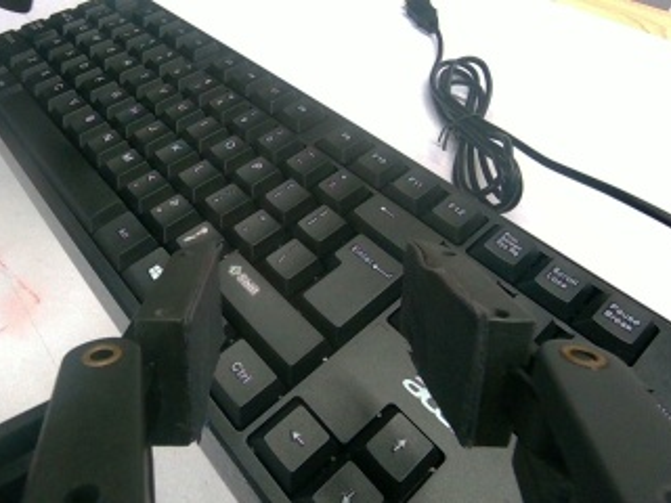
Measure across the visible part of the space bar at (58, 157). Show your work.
True size ≈ 1.7 cm
Edge pixels: (41, 171), (72, 147)
Size in pixels = √((72 − 41)² + (171 − 147)²) = 39 px
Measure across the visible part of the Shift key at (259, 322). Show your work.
True size ≈ 1.7 cm
Edge pixels: (246, 336), (283, 299)
Size in pixels = √((283 − 246)² + (336 − 299)²) = 52 px
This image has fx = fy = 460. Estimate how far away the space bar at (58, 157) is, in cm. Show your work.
Distance = focal length × true size ÷ size in pixels = 460 × 1.7 ÷ 39 = 20.1 cm
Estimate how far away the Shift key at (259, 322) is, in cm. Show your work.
Distance = focal length × true size ÷ size in pixels = 460 × 1.7 ÷ 52 = 15.0 cm
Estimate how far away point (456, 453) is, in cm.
12.0
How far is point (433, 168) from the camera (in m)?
0.22
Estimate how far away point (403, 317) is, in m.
0.10
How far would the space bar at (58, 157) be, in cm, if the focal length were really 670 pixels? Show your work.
Distance = focal length × true size ÷ size in pixels = 670 × 1.7 ÷ 39 = 29.2 cm
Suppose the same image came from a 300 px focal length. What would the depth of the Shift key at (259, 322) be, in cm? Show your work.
Distance = focal length × true size ÷ size in pixels = 300 × 1.7 ÷ 52 = 9.8 cm
